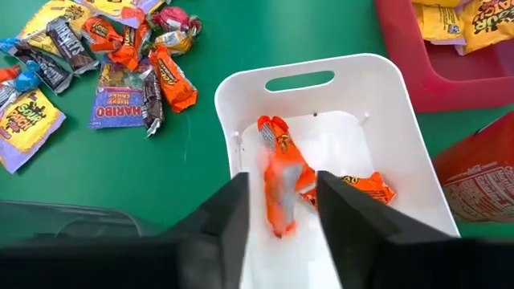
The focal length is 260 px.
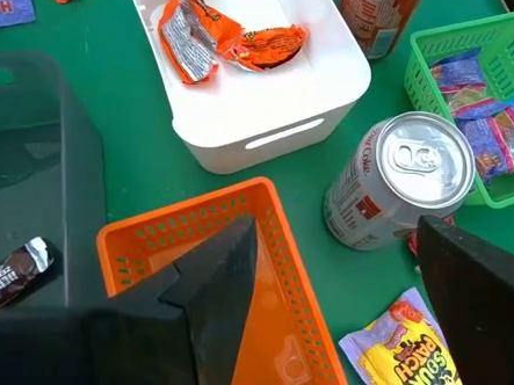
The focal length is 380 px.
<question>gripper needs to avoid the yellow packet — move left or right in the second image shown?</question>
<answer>Left</answer>
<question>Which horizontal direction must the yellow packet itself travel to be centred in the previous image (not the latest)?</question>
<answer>Right</answer>
